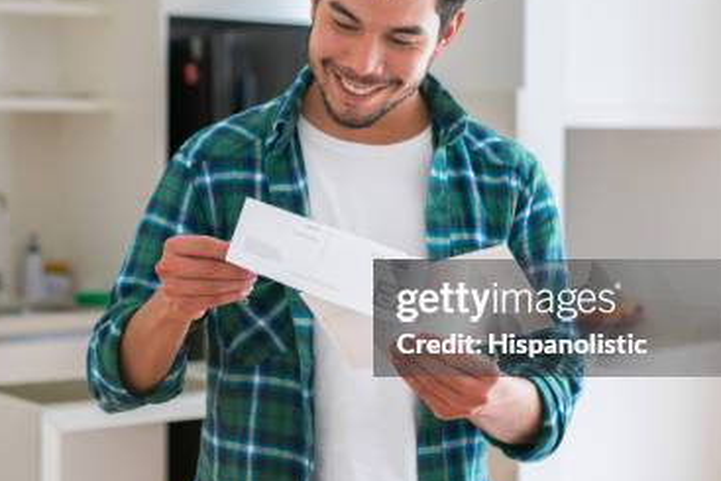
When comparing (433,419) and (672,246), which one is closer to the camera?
(433,419)

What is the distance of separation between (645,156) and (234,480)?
2810mm

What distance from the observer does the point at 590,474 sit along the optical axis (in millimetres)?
3838

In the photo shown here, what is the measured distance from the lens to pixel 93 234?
16.4 feet

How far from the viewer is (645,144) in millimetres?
4375

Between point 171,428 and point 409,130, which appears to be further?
point 171,428

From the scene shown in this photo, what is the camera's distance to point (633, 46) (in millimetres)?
3881

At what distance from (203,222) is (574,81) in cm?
212

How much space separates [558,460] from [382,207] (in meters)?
2.08

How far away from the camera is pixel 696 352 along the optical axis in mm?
3959

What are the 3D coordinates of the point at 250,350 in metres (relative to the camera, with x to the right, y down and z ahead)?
(-0.13, 0.13, 1.78)

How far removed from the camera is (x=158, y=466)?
12.0ft

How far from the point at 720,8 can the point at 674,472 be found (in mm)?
1250

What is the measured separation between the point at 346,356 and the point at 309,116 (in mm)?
356

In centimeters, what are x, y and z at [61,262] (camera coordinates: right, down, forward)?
(-104, 8, 515)

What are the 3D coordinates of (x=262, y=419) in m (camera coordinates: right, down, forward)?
(-0.12, 0.21, 1.76)

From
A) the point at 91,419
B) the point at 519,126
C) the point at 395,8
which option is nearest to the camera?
the point at 395,8

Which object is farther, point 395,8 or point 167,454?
point 167,454

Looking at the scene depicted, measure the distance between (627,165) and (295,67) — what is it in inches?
40.6

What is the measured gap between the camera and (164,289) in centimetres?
161

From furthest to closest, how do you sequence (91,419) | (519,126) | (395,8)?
(519,126)
(91,419)
(395,8)

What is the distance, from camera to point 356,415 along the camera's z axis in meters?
1.76

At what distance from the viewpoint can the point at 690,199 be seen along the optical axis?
14.0 ft
